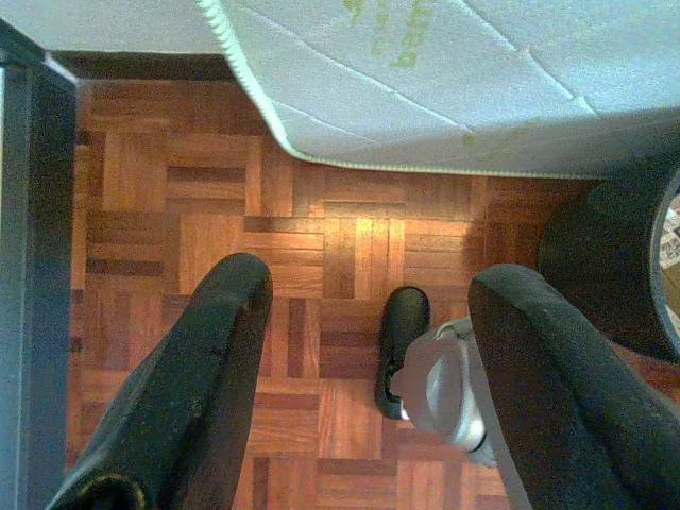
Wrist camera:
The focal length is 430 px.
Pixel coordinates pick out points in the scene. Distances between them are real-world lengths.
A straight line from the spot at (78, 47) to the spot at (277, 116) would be 0.37 meters long.
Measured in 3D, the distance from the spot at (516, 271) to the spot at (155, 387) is 0.07 meters.
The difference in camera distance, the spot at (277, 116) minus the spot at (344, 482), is -0.29 meters.
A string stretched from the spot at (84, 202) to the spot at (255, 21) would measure 0.57 meters.
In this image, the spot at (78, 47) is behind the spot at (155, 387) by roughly 0.50 meters.
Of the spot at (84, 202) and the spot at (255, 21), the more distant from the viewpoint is the spot at (84, 202).
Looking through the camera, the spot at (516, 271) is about 0.09 meters away.
